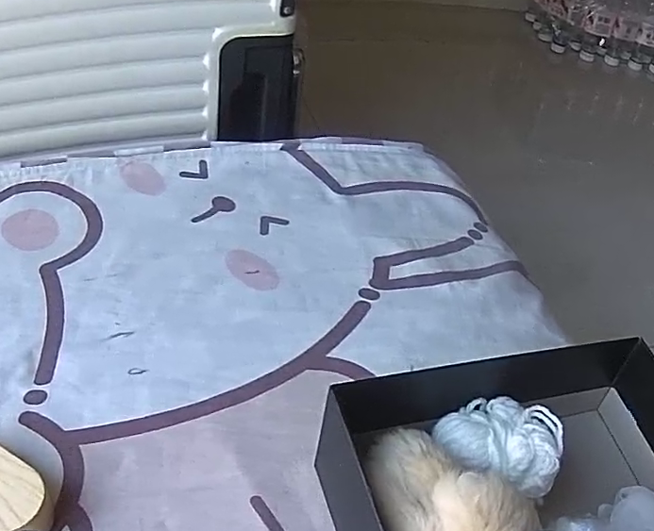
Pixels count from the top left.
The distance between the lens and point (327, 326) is 45.3 cm.
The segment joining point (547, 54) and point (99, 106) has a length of 104.7 cm.
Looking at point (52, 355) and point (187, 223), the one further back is point (187, 223).
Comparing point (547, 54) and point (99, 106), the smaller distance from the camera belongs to point (99, 106).
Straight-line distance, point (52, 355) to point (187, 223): 15.2 cm.
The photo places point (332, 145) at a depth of 60.7 cm.
